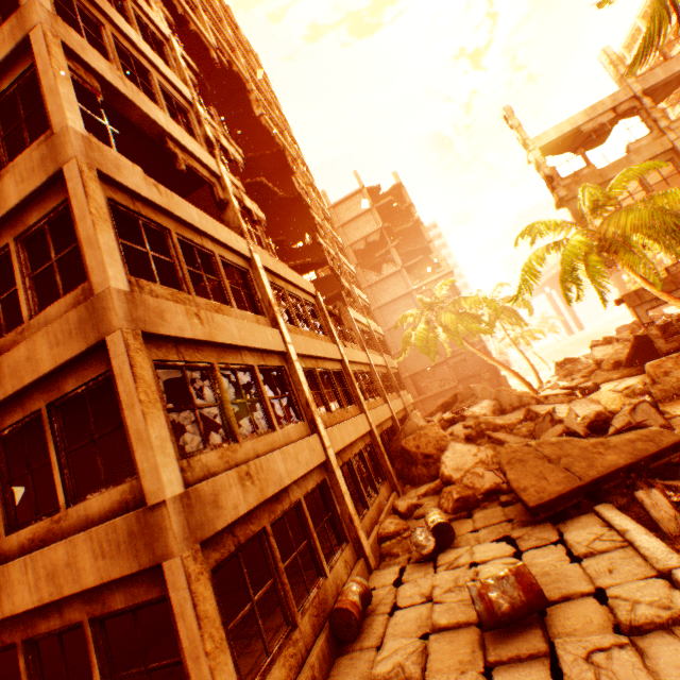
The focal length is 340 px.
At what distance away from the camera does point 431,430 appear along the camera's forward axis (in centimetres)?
1417

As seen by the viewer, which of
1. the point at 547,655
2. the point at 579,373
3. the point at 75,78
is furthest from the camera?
the point at 579,373

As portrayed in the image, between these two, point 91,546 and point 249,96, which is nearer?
point 91,546

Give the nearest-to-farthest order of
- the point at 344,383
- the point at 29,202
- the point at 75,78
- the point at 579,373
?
1. the point at 29,202
2. the point at 75,78
3. the point at 344,383
4. the point at 579,373

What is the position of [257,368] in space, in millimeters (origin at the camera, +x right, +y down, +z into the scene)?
(-1882, 643, 7770)

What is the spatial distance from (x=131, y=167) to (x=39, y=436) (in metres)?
7.19

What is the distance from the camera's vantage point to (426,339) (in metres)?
27.2

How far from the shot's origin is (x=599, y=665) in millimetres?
3621

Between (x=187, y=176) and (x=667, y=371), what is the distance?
19574mm

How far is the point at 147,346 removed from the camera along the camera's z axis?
510 cm

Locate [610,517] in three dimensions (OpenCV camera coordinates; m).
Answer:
(4.91, 3.23, 6.18)

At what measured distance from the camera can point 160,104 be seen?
9375 millimetres

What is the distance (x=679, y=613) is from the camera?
12.6 feet

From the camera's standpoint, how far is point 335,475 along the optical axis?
8.56 m

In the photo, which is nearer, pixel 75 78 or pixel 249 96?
pixel 75 78

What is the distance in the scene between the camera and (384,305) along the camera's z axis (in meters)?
42.9

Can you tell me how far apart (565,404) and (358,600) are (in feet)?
43.2

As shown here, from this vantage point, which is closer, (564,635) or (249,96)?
(564,635)

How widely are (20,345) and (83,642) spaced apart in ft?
35.2

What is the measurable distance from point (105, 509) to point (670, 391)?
18533mm

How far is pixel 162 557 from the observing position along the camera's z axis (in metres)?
4.10

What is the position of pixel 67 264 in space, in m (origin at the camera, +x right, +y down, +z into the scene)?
(-6.19, -1.73, 7.72)

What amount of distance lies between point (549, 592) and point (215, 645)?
15.3 feet
